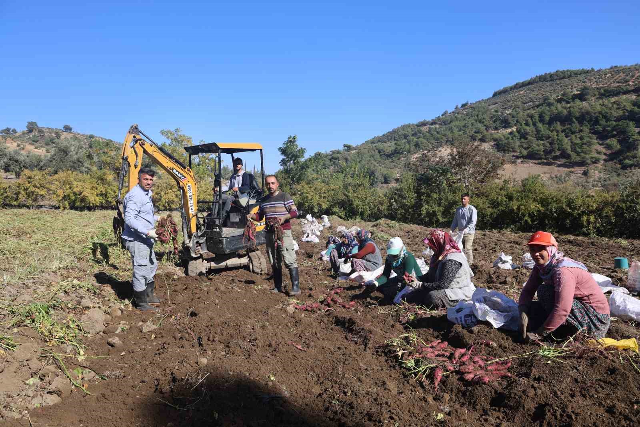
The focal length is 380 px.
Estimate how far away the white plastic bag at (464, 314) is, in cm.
421.1
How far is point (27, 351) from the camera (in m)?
3.611
